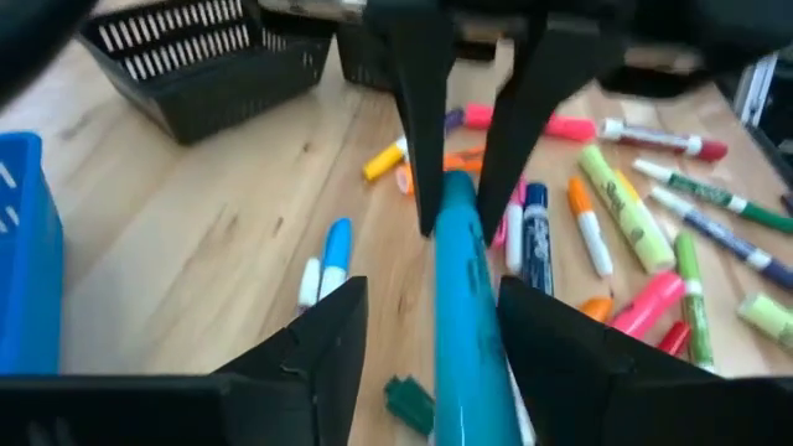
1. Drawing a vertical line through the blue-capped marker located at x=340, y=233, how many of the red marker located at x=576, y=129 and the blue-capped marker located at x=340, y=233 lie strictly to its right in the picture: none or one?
One
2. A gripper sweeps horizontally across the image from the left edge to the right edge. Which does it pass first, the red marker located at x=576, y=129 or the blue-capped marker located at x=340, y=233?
The blue-capped marker
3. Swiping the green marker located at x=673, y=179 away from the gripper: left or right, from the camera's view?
Right
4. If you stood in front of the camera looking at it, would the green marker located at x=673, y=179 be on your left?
Yes
